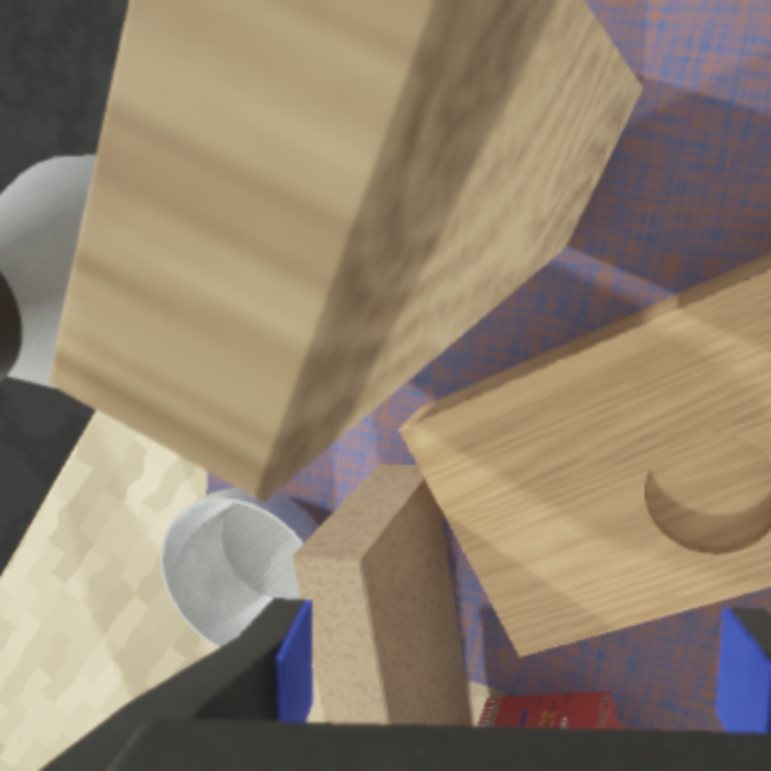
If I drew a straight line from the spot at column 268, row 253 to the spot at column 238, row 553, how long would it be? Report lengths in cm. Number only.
29.7
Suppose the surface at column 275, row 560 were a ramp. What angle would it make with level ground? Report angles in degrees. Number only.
0
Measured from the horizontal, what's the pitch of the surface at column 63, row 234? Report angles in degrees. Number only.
63
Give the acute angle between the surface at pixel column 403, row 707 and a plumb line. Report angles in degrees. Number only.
0
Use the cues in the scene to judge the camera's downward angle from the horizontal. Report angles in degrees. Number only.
63
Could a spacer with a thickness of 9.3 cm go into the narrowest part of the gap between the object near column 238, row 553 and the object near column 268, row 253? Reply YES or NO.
YES.
